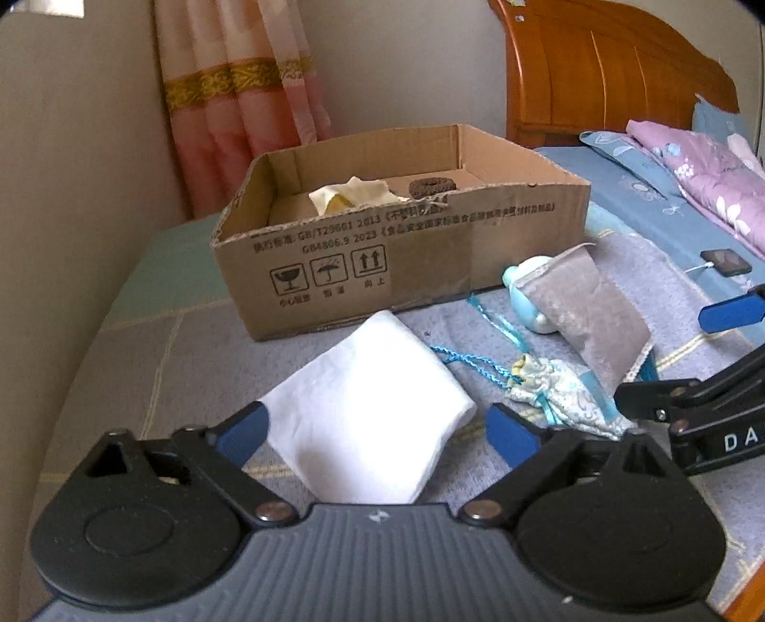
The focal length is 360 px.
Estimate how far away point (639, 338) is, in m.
0.17
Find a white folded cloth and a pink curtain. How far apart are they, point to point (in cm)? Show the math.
White folded cloth: pixel (370, 412), depth ≈ 16.8 cm
Pink curtain: pixel (238, 91), depth ≈ 53.6 cm
Offset in the image plane ≈ 54.6 cm
Depth offset = 53.6 - 16.8 = 36.8 cm
Straight-line distance = √(offset in the image plane² + depth offset²) = √(54.6² + 36.8²) = 65.8 cm
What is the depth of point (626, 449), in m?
0.07
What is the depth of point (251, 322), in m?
0.22
